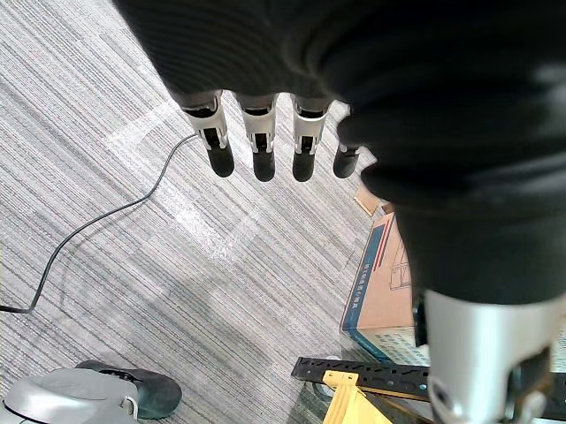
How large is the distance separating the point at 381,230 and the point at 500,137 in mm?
914

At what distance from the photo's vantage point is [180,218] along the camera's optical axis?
0.629 m

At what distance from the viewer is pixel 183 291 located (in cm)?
57.6

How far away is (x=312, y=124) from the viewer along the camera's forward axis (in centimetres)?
14.0

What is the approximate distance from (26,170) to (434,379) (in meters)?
0.710

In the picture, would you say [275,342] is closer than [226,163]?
No

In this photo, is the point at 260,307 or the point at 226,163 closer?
the point at 226,163

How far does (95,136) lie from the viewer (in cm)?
59.3

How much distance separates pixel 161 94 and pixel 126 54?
131 mm

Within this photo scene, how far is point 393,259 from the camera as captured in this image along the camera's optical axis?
77.2 centimetres

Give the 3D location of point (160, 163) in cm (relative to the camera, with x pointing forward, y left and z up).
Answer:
(64.9, 31.5, 13.7)

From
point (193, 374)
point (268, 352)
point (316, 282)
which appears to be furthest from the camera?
point (316, 282)

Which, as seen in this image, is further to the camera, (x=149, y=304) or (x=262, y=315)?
(x=262, y=315)

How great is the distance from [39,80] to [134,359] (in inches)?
24.54

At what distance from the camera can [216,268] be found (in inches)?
24.78

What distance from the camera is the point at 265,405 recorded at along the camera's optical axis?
22.82 inches

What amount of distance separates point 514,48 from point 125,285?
0.625 metres

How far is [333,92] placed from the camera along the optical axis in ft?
0.207

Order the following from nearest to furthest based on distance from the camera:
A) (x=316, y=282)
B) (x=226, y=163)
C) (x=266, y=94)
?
1. (x=266, y=94)
2. (x=226, y=163)
3. (x=316, y=282)

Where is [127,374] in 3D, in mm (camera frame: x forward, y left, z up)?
(460, 281, -267)

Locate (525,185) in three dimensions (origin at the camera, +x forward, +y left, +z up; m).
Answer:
(0.046, -0.041, 0.006)

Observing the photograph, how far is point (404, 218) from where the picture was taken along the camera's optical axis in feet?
0.205

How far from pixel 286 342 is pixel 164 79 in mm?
667
